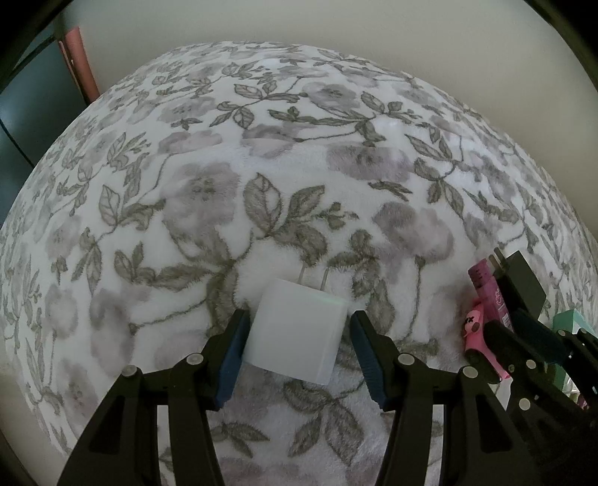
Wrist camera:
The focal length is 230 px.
Along the viewing direction, how far away is the surface at <237, 332>?
From the viewpoint of this photo, the surface at <237, 332> is 0.100 m away.
Depth-wise, which is further back, the surface at <314, 317> or the surface at <429, 398>?
Of the surface at <314, 317> and the surface at <429, 398>, the one with the larger depth is the surface at <314, 317>.
When you look at this photo, can you tell me which of the two, the surface at <232, 244> or the surface at <456, 189>, is positioned farther away from the camera that took it?
Between the surface at <232, 244> and the surface at <456, 189>, the greater distance from the camera belongs to the surface at <456, 189>.
Let me check the distance from the surface at <328, 194> to the surface at <237, 332>.
Measured point to point, the surface at <328, 194> and the surface at <237, 332> are 0.108 m apart.
How far back from the lens is the surface at <341, 241>?
Measured from the camera, the surface at <341, 241> is 0.143 m away.
